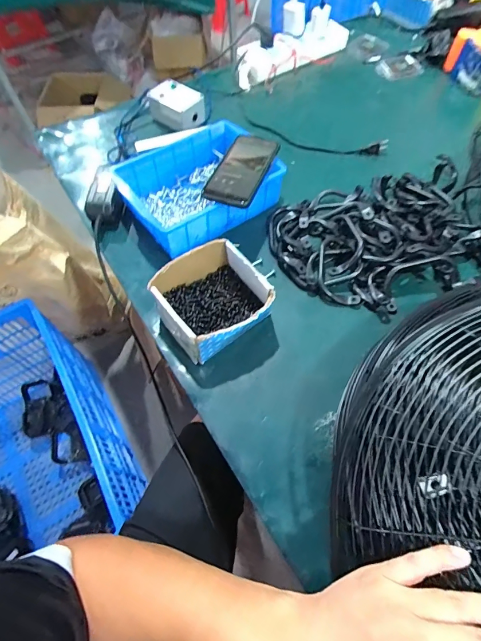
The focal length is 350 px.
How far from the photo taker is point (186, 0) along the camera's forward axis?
1.824 meters

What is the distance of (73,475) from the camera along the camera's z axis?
3.835 ft

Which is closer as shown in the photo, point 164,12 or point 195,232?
point 195,232

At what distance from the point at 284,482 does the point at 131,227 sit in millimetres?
463

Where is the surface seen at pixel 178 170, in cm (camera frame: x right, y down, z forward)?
(-11.2, -27.0, 63.5)

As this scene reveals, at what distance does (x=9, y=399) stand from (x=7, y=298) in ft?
1.807

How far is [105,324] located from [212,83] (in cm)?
88.4

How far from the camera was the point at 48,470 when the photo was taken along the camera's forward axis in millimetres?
1181

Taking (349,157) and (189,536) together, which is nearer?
(189,536)

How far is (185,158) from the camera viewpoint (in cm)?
63.2

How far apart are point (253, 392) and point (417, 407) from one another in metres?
0.192

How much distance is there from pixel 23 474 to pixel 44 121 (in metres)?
1.778

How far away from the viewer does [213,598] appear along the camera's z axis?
0.296m

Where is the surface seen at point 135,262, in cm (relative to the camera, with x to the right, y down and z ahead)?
(-16.9, -9.3, 57.2)

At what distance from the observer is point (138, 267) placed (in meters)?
0.559

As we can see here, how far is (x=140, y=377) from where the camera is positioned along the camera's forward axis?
1.330m

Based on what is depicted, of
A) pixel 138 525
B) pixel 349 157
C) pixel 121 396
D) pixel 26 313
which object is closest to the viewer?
pixel 138 525

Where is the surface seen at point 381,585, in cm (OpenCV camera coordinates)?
(10.7, 20.0, 26.7)

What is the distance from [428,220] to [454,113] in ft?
1.304

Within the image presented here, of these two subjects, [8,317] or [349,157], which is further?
[8,317]

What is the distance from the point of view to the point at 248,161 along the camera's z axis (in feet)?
1.831

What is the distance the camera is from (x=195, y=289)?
50.3cm

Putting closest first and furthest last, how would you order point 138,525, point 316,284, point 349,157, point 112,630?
point 112,630
point 316,284
point 138,525
point 349,157
